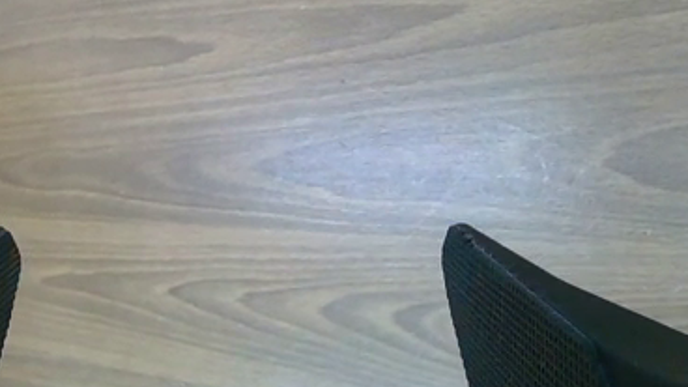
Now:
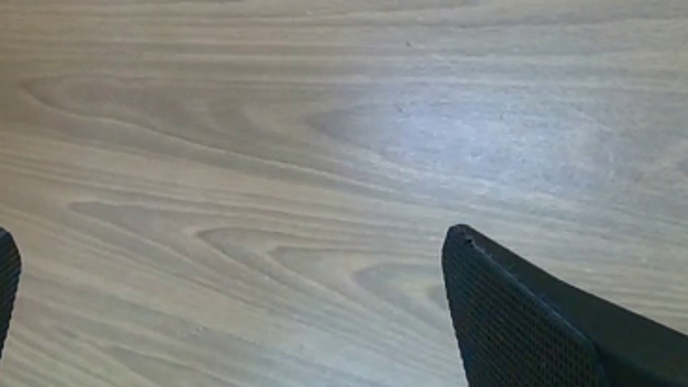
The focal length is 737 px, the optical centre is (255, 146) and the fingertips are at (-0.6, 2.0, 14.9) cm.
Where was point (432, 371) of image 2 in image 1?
out of view
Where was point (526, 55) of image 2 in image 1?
[452, 77]
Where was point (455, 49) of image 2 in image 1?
[386, 80]
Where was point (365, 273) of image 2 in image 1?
[332, 308]
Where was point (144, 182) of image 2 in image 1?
[112, 247]
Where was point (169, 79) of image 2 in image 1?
[124, 144]
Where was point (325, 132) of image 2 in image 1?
[277, 176]
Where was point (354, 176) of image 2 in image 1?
[309, 214]
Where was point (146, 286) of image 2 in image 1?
[125, 350]
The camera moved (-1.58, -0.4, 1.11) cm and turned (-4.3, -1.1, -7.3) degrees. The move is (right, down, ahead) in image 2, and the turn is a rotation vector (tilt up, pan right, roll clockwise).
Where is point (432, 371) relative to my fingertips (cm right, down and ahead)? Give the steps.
In image 1: out of view, so can't triangulate
Depth by eye ≈ 30.5 cm
Right of the camera = (x − centre x) × depth ÷ focal length = (432 − 255) × 30.5 ÷ 737 = 7.3 cm
Down from the camera = (y − centre y) × depth ÷ focal length = (371 − 146) × 30.5 ÷ 737 = 9.3 cm
Offset = (right, down, depth) − fingertips = (7.3, 9.3, 30.5) − (-0.6, 2.0, 14.9) = (7.9, 7.3, 15.6) cm
Between the fingers? no
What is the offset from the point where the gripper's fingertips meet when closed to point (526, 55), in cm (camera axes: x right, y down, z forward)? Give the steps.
In image 1: (452, 77)
Lens distortion: small
Corrected for the turn = (452, 77) rotated by (4.3, 1.1, 7.3) degrees = (480, 47)
Parallax in x = 480 − 526 = -46 px
Pixels from centre = 480 − 255 = 225 px
Depth = (focal length × move right − pixels from centre × move ahead) ÷ parallax = (737 × (-1.58) − 225 × 1.11) ÷ (-46) = (-1164.46 − 249.75) ÷ (-46) = -1414.21 ÷ (-46) = 30.7 cm
Right of the camera = (x − centre x) × depth ÷ focal length = (526 − 255) × 30.7 ÷ 737 = 11.3 cm
Down from the camera = (y − centre y) × depth ÷ focal length = (55 − 146) × 30.7 ÷ 737 = -3.8 cm
Offset = (right, down, depth) − fingertips = (11.3, -3.8, 30.7) − (-0.6, 2.0, 14.9) = (11.9, -5.8, 15.8) cm
Between the fingers? no
